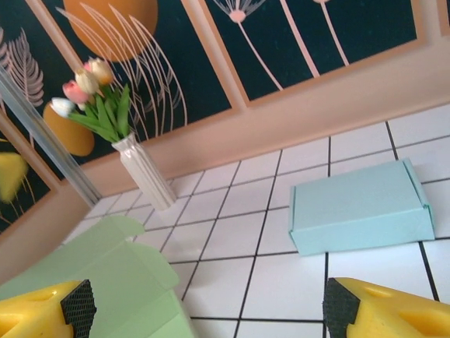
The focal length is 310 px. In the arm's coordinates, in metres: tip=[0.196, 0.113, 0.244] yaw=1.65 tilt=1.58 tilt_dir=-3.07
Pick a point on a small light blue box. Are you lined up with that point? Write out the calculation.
Small light blue box: pixel (373, 206)
Where the gripper would land if lowered vertically: below the picture
Error right in the picture ≈ 0.122 m
Error up in the picture ≈ 0.237 m
Picture right, in the arm's axes = (cos(yaw), sin(yaw)) = (cos(1.65), sin(1.65)) = (-0.079, 0.997)
Picture up, in the arm's axes = (-sin(yaw), cos(yaw)) = (-0.997, -0.079)
Move = error right * picture right + error up * picture up = 0.122 * (-0.079, 0.997) + 0.237 * (-0.997, -0.079) = (-0.246, 0.103) m
Target = tip + move = (0.196, 0.113) + (-0.246, 0.103) = (-0.050, 0.216) m
Length of the move = sqrt((-0.246)^2 + 0.103^2) = 0.267 m
Lined up (within 0.02 m)? 0.267 >= 0.02, so no
